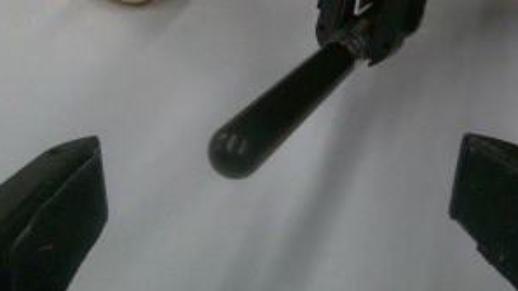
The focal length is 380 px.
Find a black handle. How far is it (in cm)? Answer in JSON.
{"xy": [255, 133], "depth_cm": 11.1}
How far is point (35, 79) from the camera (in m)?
0.26
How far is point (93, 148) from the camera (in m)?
0.09
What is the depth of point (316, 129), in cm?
23.1
